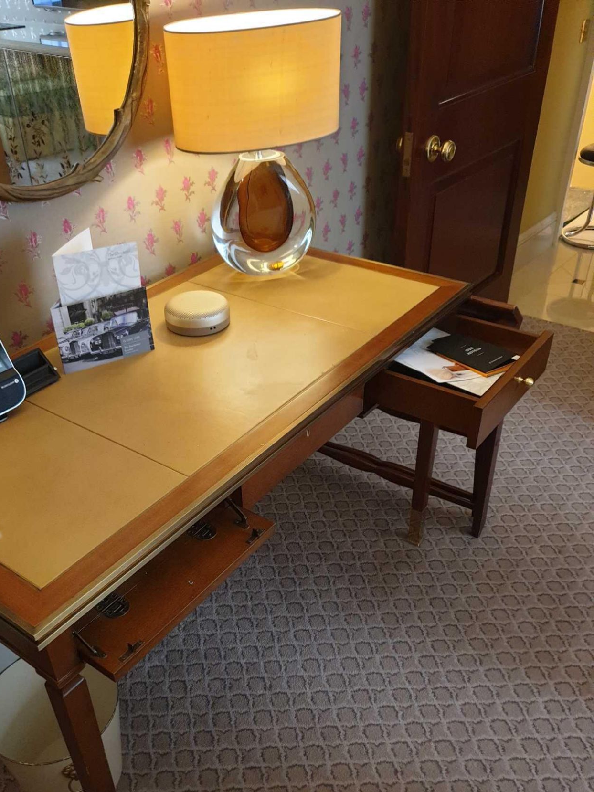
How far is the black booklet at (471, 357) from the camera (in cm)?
164.8
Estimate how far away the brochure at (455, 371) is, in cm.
159.5
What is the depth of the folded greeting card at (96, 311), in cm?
134.4
